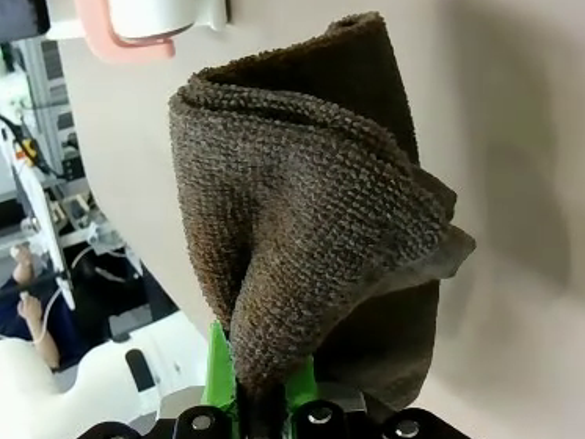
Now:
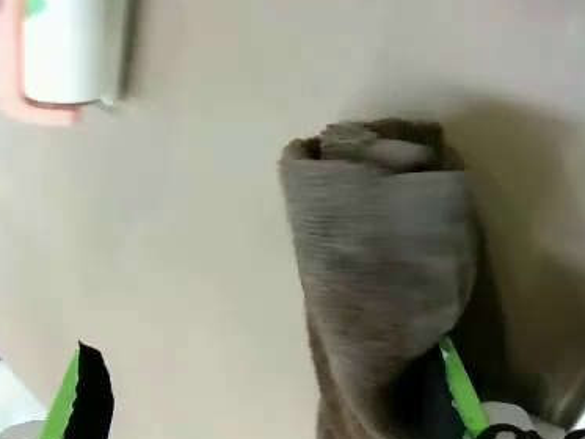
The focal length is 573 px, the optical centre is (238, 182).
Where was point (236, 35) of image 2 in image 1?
out of view
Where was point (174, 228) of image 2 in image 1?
hidden
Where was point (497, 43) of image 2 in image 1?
out of view
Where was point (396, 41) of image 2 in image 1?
out of view
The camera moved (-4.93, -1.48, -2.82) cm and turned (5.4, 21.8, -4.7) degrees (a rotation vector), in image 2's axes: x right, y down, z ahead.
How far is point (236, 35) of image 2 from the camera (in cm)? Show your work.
In image 1: out of view, so can't triangulate
Depth by eye ~ 26.3 cm
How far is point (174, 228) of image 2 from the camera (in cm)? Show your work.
In image 1: hidden, so can't triangulate
Depth by eye ~ 32.0 cm
